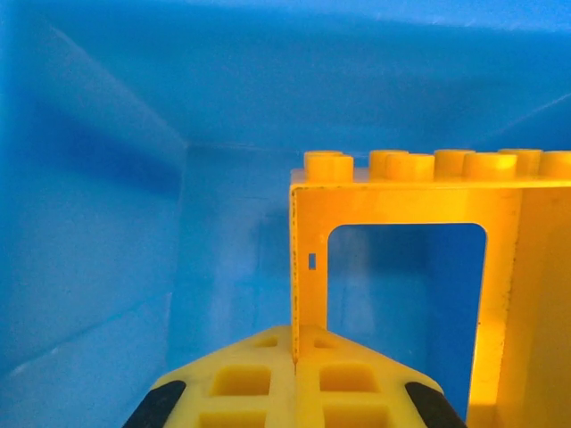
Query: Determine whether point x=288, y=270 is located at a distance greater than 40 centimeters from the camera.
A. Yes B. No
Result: B. No
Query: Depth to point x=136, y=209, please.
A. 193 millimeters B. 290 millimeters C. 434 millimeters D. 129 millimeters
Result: D. 129 millimeters
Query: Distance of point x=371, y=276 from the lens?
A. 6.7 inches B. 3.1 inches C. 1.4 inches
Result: A. 6.7 inches
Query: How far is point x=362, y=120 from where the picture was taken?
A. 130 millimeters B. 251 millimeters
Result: A. 130 millimeters
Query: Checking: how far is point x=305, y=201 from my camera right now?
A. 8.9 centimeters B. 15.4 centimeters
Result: A. 8.9 centimeters
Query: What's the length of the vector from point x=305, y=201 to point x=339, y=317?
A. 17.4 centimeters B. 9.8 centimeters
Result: B. 9.8 centimeters
